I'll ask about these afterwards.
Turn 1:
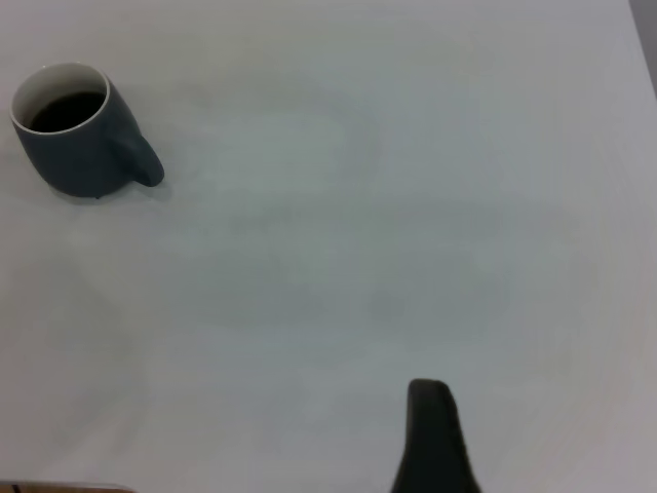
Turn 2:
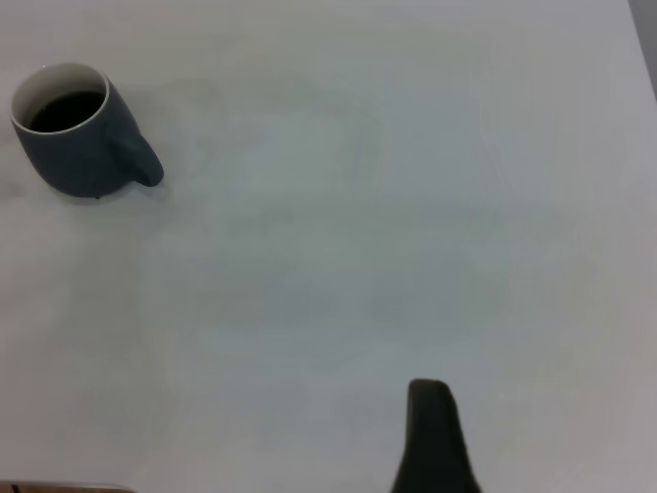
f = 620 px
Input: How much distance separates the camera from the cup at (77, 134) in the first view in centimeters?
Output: Approximately 49.4 cm
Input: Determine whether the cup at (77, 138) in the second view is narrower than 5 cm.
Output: No
